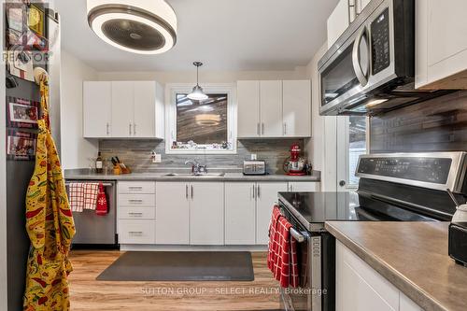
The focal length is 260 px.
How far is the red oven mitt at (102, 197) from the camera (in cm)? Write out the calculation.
Endpoints: (102, 183), (98, 215)
Real span: about 36.7 cm
Apparent span = sqrt((102 - 98)^2 + (215 - 183)^2) = 32 px
Distance = focal length * real span / apparent span = 260 * 36.7 / 32 = 298.2 cm
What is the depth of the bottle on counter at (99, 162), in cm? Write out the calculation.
Endpoints: (99, 151), (99, 173)
Real span: about 30.3 cm
Apparent span = 173 - 151 = 22 px
Distance = focal length * real span / apparent span = 260 * 30.3 / 22 = 358.1 cm
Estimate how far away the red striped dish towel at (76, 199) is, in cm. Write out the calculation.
Endpoints: (75, 182), (77, 212)
Real span: about 34.4 cm
Apparent span = sqrt((77 - 75)^2 + (212 - 182)^2) = 30 px
Distance = focal length * real span / apparent span = 260 * 34.4 / 30 = 298.1 cm
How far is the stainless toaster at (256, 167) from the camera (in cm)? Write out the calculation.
Endpoints: (242, 167), (266, 167)
Real span: about 30.0 cm
Apparent span = 266 - 242 = 24 px
Distance = focal length * real span / apparent span = 260 * 30.0 / 24 = 325.0 cm
